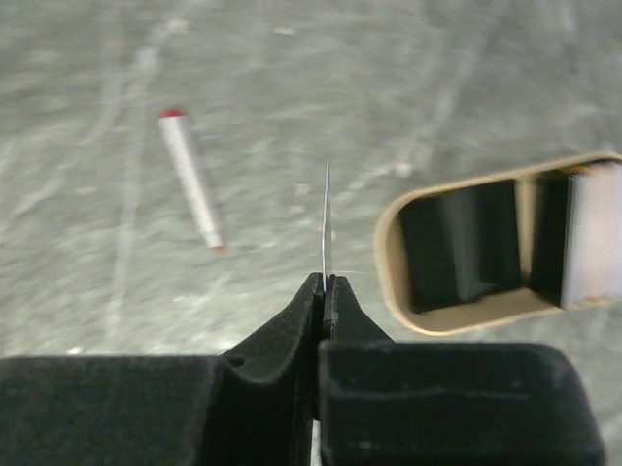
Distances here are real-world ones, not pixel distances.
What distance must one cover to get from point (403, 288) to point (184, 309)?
17.3cm

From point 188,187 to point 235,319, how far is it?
109mm

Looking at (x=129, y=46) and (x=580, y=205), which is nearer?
(x=580, y=205)

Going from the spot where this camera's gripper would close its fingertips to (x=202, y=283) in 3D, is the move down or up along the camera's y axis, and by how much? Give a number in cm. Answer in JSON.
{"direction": "down", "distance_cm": 2.2}

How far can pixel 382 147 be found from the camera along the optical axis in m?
0.312

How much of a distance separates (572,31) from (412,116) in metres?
0.131

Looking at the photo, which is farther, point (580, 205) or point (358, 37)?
point (358, 37)

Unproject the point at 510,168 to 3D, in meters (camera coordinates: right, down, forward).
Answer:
(0.151, -0.049, 0.307)

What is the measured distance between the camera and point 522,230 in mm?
302

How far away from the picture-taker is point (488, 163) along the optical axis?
1.009ft

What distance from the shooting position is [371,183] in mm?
317

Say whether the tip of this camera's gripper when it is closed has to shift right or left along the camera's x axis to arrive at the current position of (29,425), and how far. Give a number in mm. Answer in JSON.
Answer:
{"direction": "left", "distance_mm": 28}

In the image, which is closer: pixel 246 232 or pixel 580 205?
pixel 580 205

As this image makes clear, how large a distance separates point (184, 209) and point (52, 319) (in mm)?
142

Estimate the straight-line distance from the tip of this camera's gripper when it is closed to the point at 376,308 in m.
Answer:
0.192

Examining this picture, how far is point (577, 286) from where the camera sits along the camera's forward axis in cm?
25.8

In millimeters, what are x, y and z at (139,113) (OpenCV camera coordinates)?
(-127, -89, 323)

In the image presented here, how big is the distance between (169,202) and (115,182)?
0.143 feet

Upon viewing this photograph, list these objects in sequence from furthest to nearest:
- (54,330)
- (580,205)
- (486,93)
(54,330) → (486,93) → (580,205)

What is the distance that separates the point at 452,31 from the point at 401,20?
0.038 metres

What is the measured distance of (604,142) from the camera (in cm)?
29.8

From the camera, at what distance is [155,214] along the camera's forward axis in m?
0.333

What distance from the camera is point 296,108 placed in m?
0.313

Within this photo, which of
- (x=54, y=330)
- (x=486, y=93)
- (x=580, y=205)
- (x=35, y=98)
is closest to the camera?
(x=580, y=205)

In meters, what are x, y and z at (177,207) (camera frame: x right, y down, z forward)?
(-0.101, -0.020, 0.331)

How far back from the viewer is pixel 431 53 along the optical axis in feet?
0.983

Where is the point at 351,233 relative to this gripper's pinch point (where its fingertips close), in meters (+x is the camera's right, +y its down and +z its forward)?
(0.025, -0.018, 0.174)
